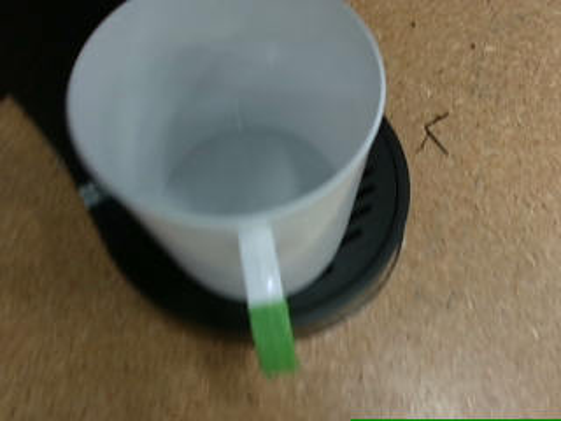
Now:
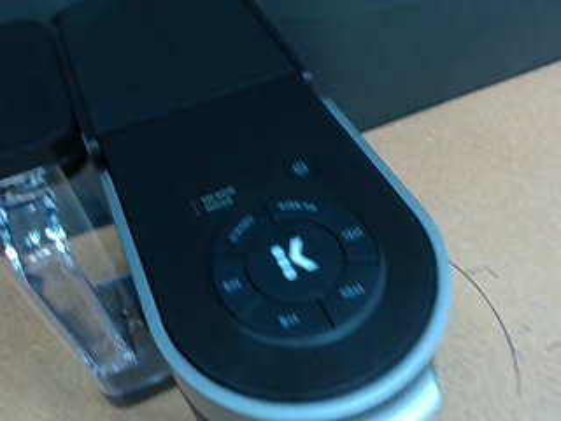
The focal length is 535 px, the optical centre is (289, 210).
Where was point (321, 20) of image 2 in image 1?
out of view
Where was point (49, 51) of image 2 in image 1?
out of view
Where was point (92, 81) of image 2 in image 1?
out of view
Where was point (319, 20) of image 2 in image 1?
out of view
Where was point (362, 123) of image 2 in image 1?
out of view
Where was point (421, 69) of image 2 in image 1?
out of view
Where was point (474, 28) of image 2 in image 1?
out of view
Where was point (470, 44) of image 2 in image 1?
out of view
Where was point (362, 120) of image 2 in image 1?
out of view
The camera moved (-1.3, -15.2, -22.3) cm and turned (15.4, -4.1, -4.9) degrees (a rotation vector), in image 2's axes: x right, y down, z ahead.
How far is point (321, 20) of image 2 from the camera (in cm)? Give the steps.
Same point in image 1: out of view, so can't triangulate
Depth ≈ 53.3 cm
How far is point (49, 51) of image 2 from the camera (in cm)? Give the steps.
Same point in image 1: out of view, so can't triangulate
Depth ≈ 30.7 cm
